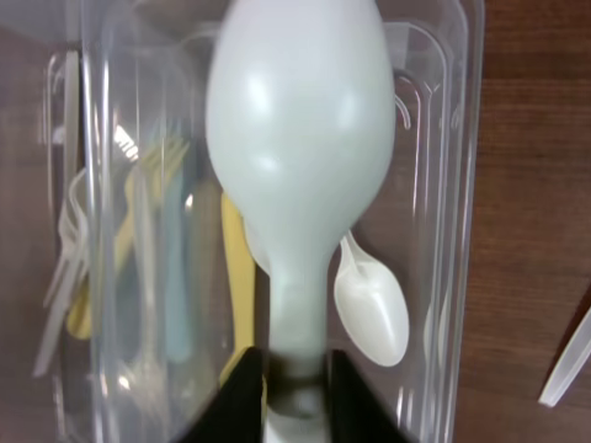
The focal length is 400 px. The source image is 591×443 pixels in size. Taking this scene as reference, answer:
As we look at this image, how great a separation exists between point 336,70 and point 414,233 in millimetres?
155

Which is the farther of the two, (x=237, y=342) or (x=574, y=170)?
(x=237, y=342)

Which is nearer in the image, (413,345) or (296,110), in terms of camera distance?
(296,110)

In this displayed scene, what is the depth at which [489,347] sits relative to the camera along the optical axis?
0.728ft

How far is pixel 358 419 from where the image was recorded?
0.201 ft

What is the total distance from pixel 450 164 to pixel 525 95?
0.050m

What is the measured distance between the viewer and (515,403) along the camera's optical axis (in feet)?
0.727

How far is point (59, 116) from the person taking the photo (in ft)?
0.883

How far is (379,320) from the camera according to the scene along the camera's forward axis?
0.749 feet

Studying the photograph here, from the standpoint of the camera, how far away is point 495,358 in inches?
8.73

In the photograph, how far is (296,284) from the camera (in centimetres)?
9.1

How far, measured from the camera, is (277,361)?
91 mm

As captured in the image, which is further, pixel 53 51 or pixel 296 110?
pixel 53 51

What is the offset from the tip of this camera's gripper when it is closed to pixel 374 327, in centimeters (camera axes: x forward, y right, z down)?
(13.5, 4.6, 2.7)

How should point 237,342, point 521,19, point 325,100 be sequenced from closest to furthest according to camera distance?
point 325,100
point 521,19
point 237,342

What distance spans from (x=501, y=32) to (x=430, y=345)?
0.568 ft

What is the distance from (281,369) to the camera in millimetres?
90

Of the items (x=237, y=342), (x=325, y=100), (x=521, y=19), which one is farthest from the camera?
(x=237, y=342)

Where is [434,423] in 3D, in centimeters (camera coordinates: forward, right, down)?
(23.3, 8.1, 11.9)

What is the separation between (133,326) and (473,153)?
0.240m

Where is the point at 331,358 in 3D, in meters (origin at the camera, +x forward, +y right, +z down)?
(0.084, 0.008, 0.029)

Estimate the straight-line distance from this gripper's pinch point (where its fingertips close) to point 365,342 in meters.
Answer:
0.149

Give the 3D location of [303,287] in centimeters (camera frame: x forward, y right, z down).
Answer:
(9.1, 0.2, 1.5)

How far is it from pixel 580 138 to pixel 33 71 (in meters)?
0.336

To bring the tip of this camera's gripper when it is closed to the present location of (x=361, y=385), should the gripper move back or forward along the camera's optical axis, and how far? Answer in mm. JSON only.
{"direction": "back", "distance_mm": 23}

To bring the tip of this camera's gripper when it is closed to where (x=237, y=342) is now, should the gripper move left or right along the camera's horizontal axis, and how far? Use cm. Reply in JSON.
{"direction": "left", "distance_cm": 3.8}

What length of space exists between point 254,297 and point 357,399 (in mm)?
186
